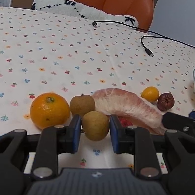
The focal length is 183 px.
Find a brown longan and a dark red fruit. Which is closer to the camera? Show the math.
Brown longan: at (95, 125), depth ≈ 14.2 cm
Dark red fruit: at (165, 101), depth ≈ 24.8 cm
Depths: 14.2 < 24.8
Closer to the camera: brown longan
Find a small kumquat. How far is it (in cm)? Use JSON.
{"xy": [150, 94], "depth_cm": 25.3}
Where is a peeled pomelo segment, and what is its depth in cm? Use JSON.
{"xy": [126, 105], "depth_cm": 20.1}
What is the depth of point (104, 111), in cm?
19.9
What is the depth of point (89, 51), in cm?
33.7
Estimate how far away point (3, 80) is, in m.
0.211
